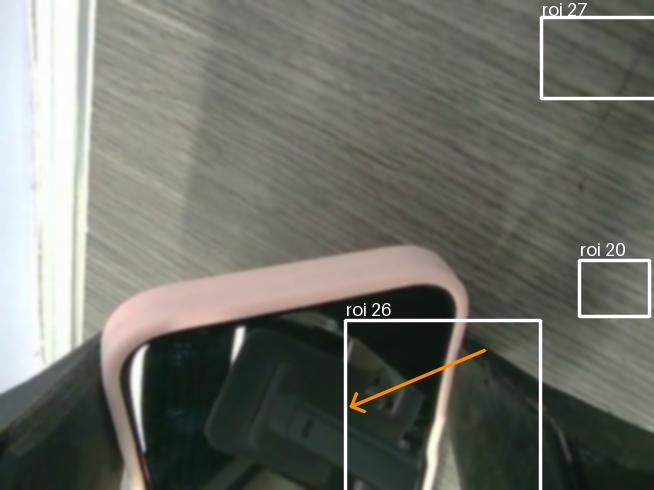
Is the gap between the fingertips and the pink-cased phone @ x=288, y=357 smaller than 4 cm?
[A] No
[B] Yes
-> B
